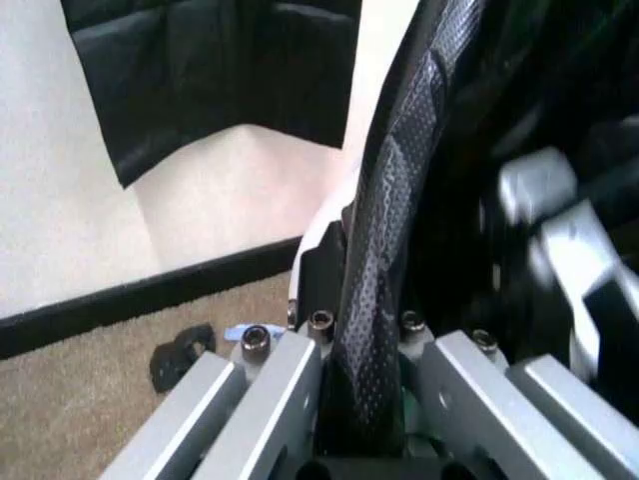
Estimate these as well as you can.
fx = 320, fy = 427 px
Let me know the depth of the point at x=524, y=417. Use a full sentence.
The point at x=524, y=417 appears at a camera distance of 6.3 cm.
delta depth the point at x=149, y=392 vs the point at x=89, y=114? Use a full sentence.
Along the optical axis, the point at x=149, y=392 is offset behind the point at x=89, y=114 by 9.0 cm.
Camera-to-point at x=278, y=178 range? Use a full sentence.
Along the camera's viewing axis, the point at x=278, y=178 is 48.2 cm out.
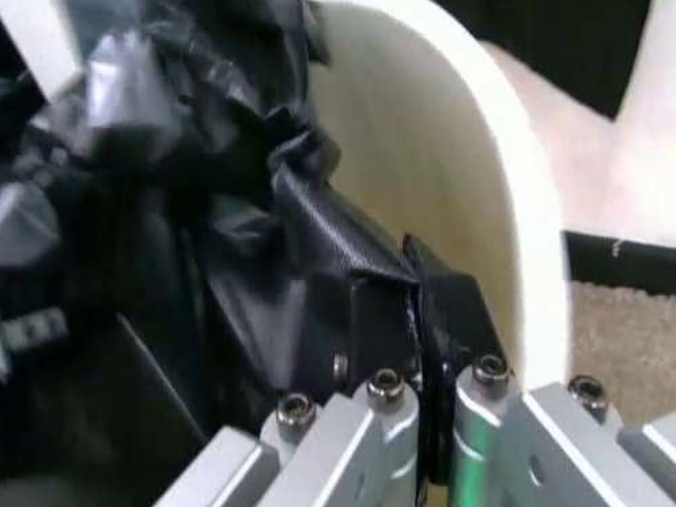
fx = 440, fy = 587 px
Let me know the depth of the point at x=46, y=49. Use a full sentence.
The point at x=46, y=49 appears at a camera distance of 59.3 cm.
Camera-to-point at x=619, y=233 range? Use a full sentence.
Along the camera's viewing axis, the point at x=619, y=233 is 43.5 cm out.
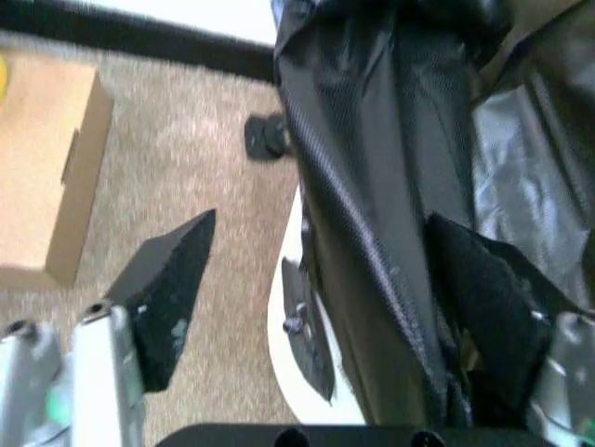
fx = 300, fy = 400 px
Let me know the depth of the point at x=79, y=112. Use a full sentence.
The point at x=79, y=112 appears at a camera distance of 31.7 cm.
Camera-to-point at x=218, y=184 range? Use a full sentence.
Along the camera's viewing axis, the point at x=218, y=184 is 39.7 cm out.
